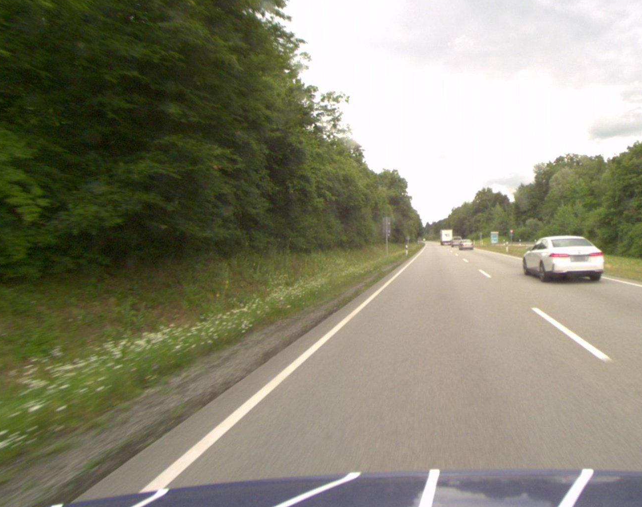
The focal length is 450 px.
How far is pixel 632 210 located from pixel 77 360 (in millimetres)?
42423

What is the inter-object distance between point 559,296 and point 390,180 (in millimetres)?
66701

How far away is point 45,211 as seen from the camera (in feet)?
28.4

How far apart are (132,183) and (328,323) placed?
181 inches

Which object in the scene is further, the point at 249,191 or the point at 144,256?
the point at 249,191

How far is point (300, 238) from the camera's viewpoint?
25099 mm

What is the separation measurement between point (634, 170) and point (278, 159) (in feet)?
116

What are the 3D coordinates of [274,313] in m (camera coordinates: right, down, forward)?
(-0.85, 1.27, 10.26)

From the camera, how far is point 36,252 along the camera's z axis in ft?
30.4

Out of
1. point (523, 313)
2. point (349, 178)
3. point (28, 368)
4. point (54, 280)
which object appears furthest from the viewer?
point (349, 178)

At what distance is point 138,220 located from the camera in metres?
10.9

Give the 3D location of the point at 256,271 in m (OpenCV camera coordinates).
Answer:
(-2.05, 0.63, 17.51)

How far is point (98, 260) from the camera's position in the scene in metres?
12.0

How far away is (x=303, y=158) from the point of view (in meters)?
20.6

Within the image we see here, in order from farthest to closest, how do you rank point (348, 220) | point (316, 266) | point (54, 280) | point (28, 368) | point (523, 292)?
1. point (348, 220)
2. point (316, 266)
3. point (523, 292)
4. point (54, 280)
5. point (28, 368)

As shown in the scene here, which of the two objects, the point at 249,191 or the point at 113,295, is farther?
the point at 249,191

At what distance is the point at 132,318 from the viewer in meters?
10.6

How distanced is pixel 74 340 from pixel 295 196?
11.8m

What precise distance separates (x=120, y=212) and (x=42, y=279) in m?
1.95

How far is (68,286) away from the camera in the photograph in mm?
10604

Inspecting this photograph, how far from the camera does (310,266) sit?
23766 millimetres

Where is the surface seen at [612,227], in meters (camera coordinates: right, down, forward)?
(28.61, -2.53, 38.95)

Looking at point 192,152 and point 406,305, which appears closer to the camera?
point 192,152
